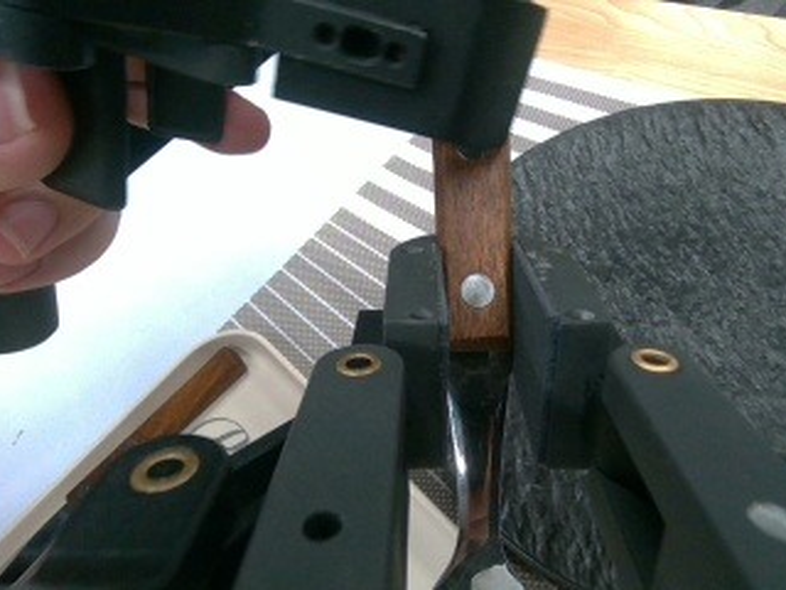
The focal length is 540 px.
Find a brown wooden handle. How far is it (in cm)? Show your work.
Position in the image: (475, 210)
Endpoints: (472, 161), (472, 347)
Size in the image = 347 - 161 = 186 px
Physical size ~ 3.0 cm
Distance = focal length * physical size / size in the image = 540 * 3.0 / 186 = 8.7 cm
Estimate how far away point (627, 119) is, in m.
0.247
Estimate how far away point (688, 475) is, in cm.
5.4
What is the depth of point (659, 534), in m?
0.067
